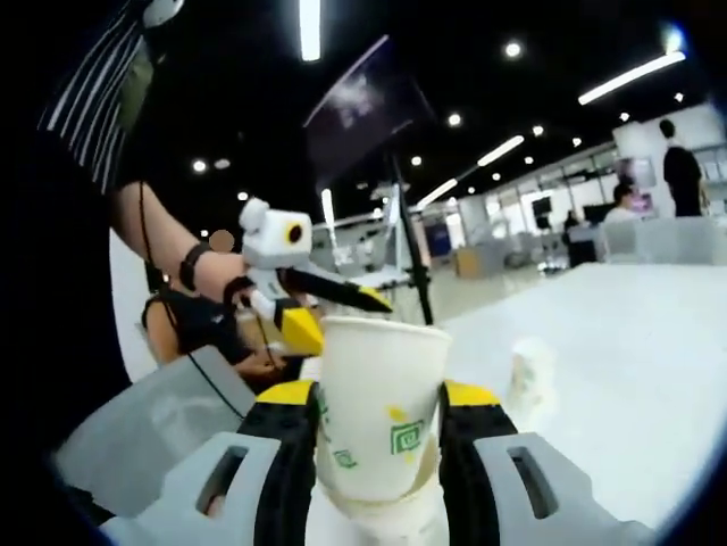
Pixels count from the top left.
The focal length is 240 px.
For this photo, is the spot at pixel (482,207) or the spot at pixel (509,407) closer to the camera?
The spot at pixel (509,407) is closer to the camera.

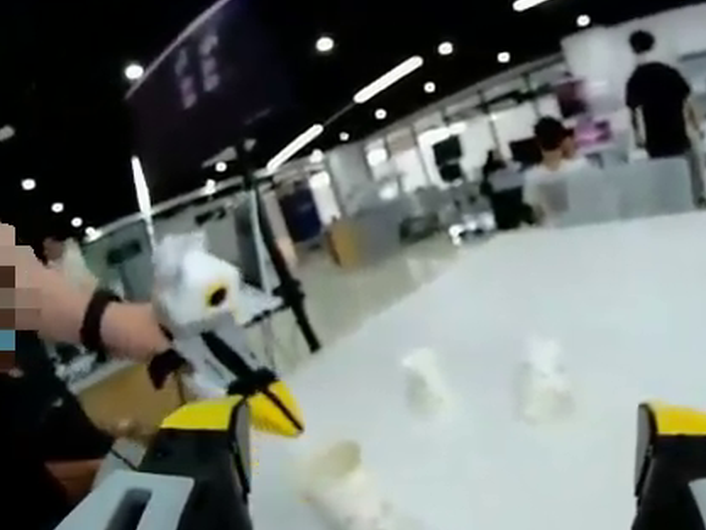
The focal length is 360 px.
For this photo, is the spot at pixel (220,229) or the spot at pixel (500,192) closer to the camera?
The spot at pixel (500,192) is closer to the camera.

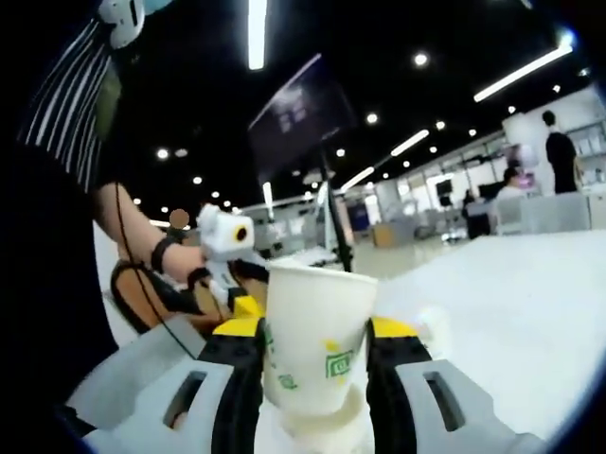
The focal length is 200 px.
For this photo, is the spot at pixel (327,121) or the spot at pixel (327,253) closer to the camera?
The spot at pixel (327,121) is closer to the camera.

